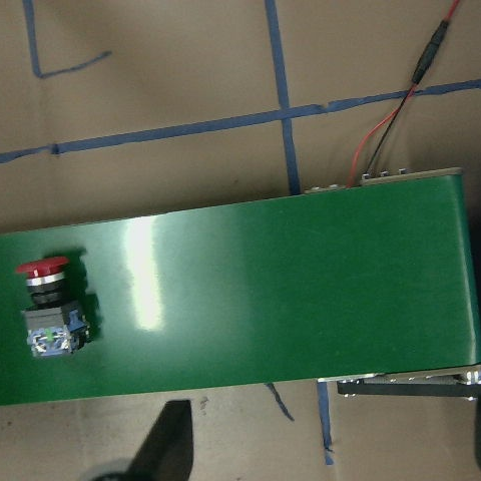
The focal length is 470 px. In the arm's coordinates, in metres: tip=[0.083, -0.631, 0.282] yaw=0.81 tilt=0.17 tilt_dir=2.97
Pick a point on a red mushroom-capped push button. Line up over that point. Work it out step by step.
Red mushroom-capped push button: at (48, 266)
Where the gripper would land: (339, 319)
Error right in the picture ≈ -0.238 m
Error up in the picture ≈ 0.048 m
Picture right, in the arm's axes = (cos(yaw), sin(yaw)) = (cos(0.81), sin(0.81)) = (0.689, 0.724)
Picture up, in the arm's axes = (-sin(yaw), cos(yaw)) = (-0.724, 0.689)
Move = error right × picture right + error up × picture up = -0.238 × (0.689, 0.724) + 0.048 × (-0.724, 0.689) = (-0.199, -0.139) m
Target = tip + move = (0.083, -0.631) + (-0.199, -0.139) = (-0.116, -0.770) m
Distance to move = √((-0.199)² + (-0.139)²) = 0.243 m
Lined up before the move (within 0.02 m)? 0.243 ≥ 0.02, so no
